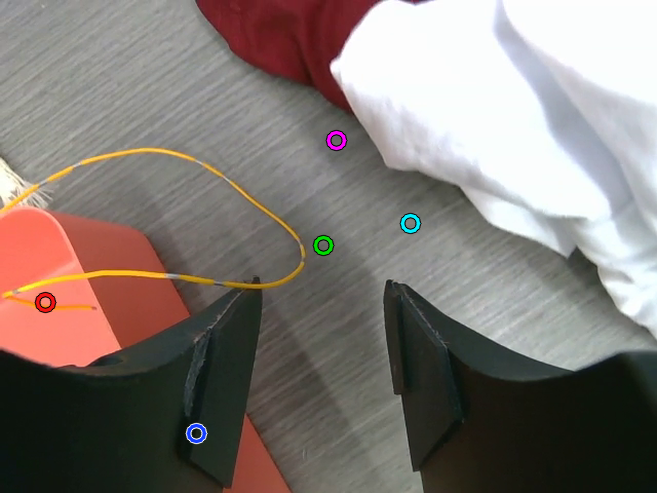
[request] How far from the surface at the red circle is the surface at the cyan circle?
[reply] roughly 6.7 inches
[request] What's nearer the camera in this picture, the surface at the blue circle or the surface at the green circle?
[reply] The surface at the blue circle is closer.
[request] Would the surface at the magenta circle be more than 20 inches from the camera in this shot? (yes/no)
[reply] No
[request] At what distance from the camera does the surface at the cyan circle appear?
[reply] Estimated at 7.0 inches.
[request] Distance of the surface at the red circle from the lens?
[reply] Its depth is about 7.3 inches.
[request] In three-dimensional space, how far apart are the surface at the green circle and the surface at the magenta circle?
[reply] I'd say 1.9 inches.
